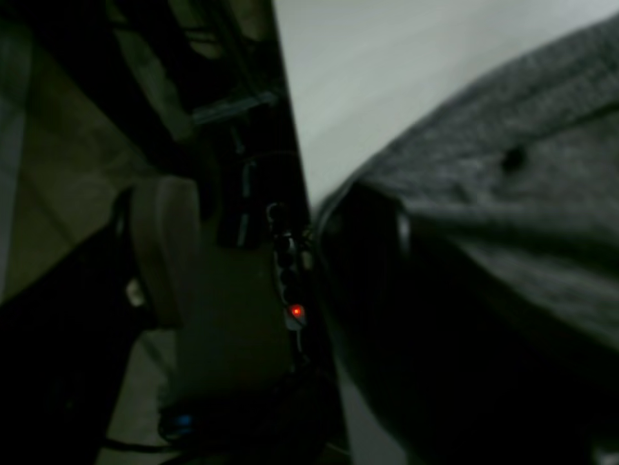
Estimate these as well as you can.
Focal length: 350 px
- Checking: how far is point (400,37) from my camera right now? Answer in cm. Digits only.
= 14.0
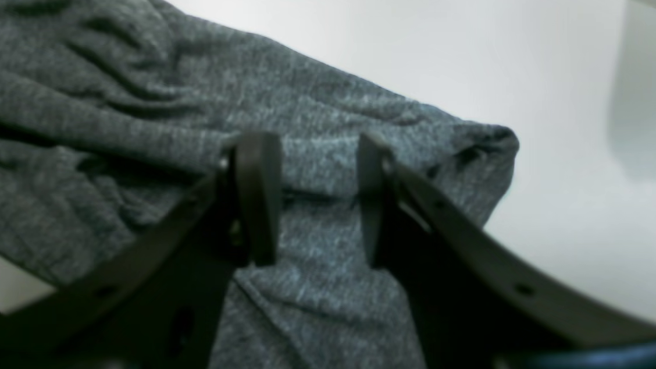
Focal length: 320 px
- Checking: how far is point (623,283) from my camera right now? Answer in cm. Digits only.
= 20.2
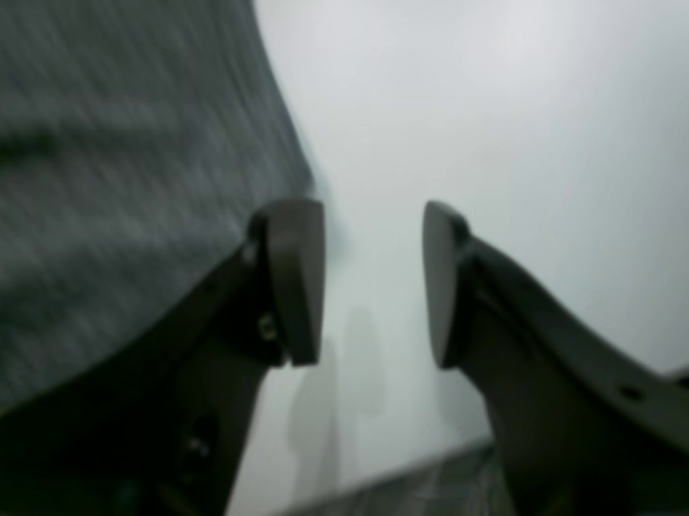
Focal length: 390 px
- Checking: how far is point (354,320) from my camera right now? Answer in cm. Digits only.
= 18.2
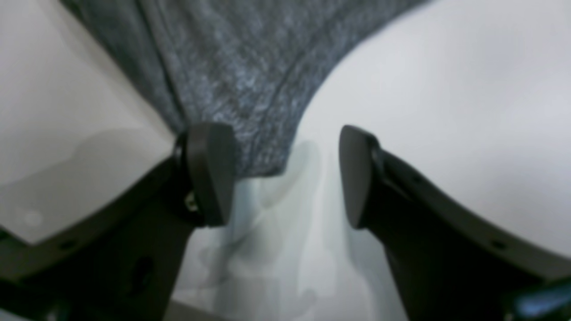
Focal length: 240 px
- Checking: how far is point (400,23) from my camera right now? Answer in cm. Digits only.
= 12.4
